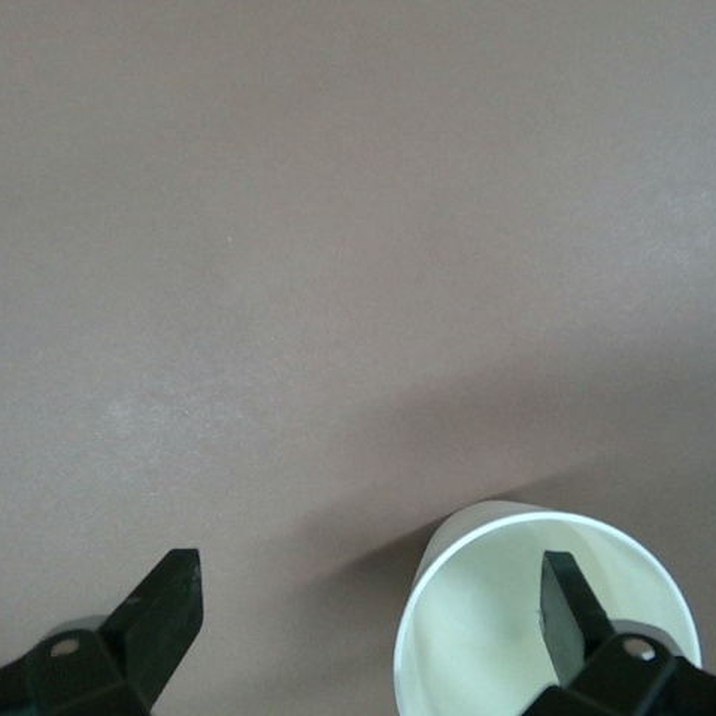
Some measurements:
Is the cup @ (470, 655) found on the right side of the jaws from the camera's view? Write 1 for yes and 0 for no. 1
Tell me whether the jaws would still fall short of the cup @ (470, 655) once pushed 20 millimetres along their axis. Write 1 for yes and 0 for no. 1
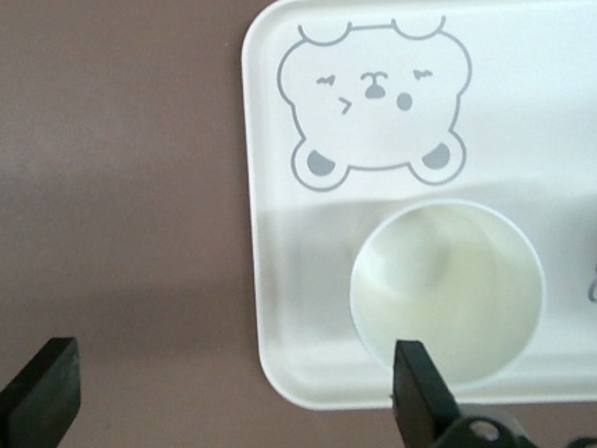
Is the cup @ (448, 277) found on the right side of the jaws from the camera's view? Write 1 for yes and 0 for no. 1
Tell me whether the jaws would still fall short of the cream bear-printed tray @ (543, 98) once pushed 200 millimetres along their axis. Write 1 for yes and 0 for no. 0
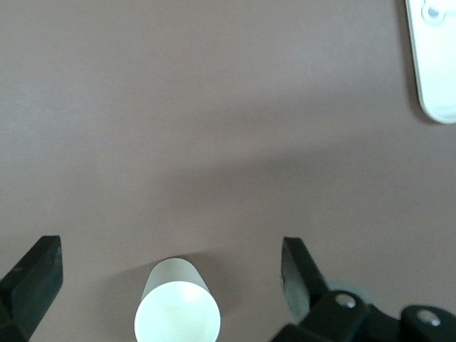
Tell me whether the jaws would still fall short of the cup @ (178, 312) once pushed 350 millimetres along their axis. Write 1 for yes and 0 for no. 0
